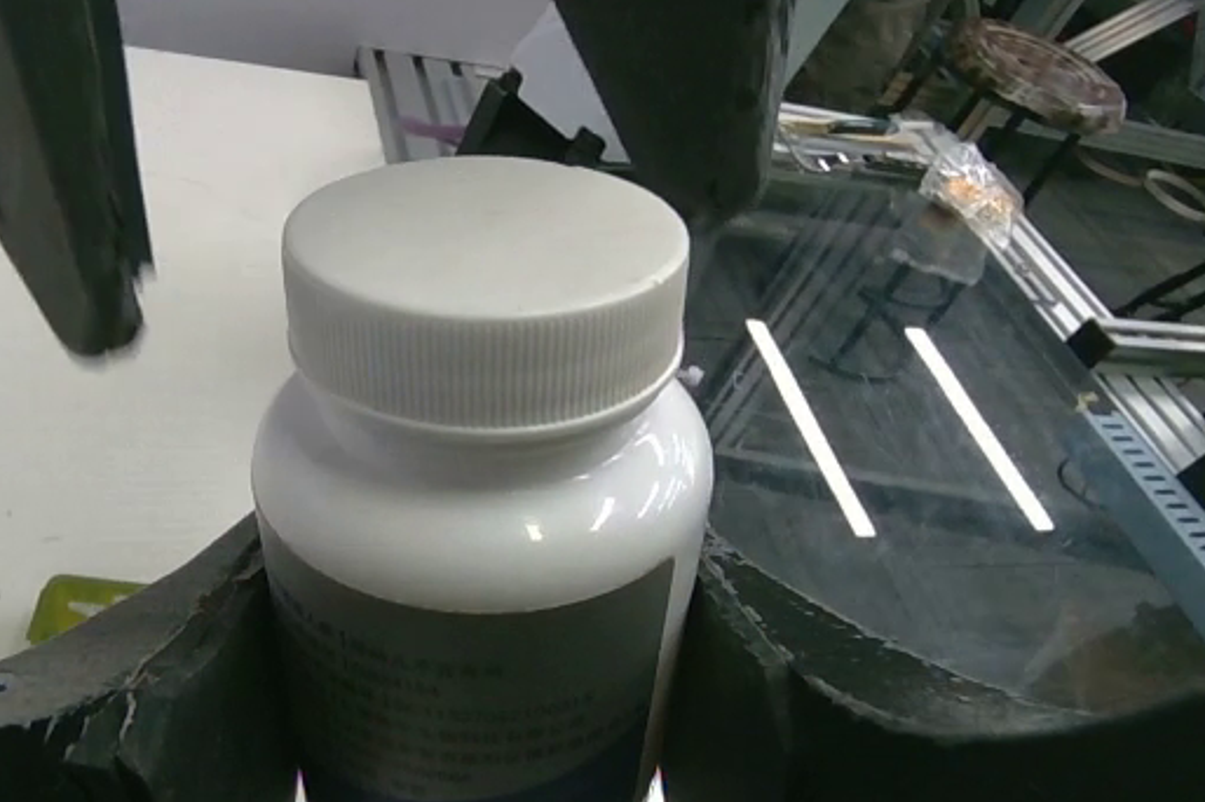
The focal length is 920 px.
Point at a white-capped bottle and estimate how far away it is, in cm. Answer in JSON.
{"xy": [479, 514], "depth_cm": 8.2}
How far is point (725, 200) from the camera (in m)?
0.117
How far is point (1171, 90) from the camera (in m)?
3.012
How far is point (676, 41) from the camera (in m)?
0.112
